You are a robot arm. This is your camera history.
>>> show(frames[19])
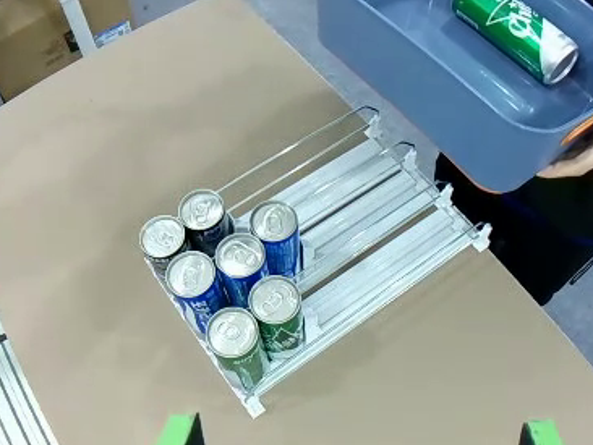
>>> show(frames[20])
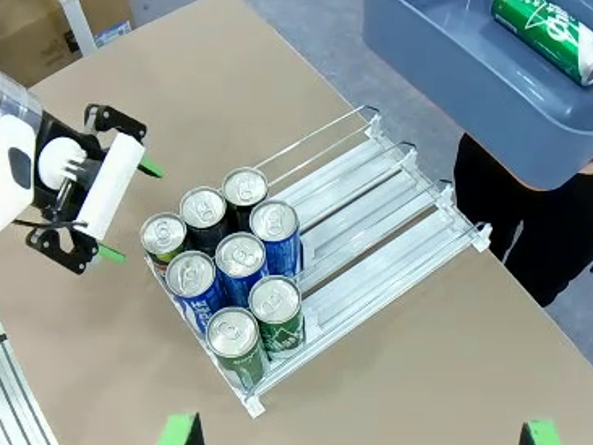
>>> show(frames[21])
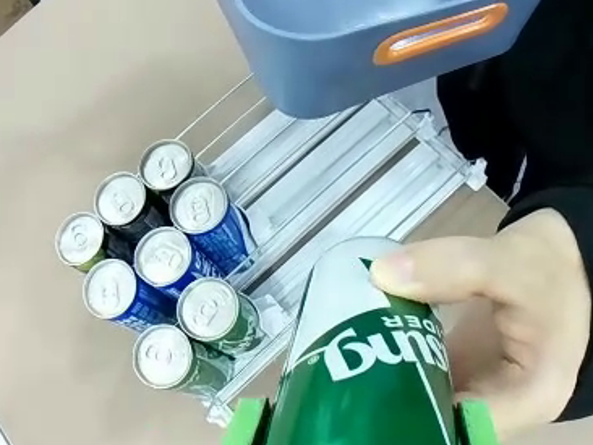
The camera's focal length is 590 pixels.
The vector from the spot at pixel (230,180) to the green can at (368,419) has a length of 21.8 in.
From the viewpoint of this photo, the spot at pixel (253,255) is 23.4 in away.
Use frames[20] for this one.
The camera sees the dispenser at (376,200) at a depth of 30.9 in.
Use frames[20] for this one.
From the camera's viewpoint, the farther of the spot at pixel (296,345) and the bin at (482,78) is the spot at pixel (296,345).
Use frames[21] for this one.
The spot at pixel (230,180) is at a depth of 25.6 in.
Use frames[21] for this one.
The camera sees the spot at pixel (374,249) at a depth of 7.4 in.
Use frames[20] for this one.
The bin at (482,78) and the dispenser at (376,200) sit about 13.0 in from each other.
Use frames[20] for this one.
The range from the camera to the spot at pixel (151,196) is 31.8 in.
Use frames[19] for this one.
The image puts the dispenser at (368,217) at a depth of 30.3 in.
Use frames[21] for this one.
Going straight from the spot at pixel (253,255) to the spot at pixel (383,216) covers 5.5 in.
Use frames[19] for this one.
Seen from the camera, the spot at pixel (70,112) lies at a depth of 35.4 in.
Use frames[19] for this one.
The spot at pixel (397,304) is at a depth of 27.9 in.
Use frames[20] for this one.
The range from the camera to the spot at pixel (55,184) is 16.2 in.
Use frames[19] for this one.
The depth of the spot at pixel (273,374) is 26.2 in.
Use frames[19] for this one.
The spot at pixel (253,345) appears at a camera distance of 21.8 in.
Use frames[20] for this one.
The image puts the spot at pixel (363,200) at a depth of 30.9 in.
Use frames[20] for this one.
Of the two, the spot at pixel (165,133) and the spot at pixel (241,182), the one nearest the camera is the spot at pixel (241,182).
